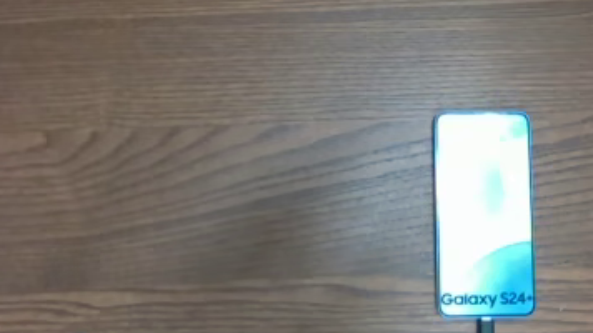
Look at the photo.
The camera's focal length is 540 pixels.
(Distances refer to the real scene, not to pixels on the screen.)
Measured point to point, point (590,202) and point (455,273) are 4.9 in apart.
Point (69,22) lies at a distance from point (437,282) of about 13.9 in.
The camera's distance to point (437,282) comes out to 15.8 in.
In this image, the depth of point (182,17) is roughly 17.6 in.
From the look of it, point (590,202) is 15.8 in from the camera.
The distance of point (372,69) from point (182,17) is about 6.2 in.
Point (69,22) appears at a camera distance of 17.9 in.
